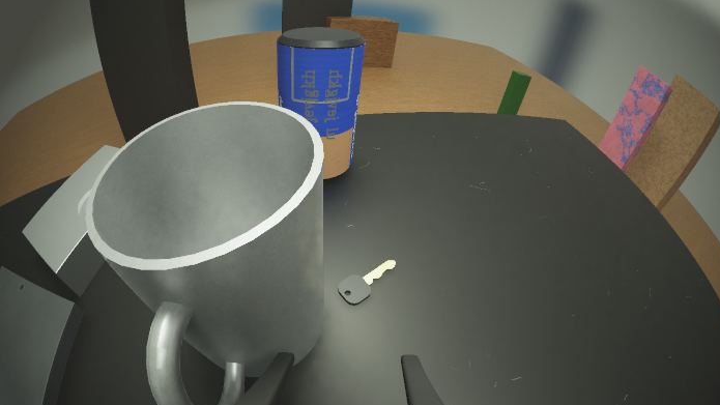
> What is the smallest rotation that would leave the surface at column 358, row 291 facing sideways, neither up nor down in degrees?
90°
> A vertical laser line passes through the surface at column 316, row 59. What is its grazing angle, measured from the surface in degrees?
0°
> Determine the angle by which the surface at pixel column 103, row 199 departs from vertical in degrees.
0°
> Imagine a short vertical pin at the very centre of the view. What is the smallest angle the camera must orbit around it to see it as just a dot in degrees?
46°
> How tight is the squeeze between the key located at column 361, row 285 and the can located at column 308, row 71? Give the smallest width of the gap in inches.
3.7 inches
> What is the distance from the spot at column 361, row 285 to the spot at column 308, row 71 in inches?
5.8 inches
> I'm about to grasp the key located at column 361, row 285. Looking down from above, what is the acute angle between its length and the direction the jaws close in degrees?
41°
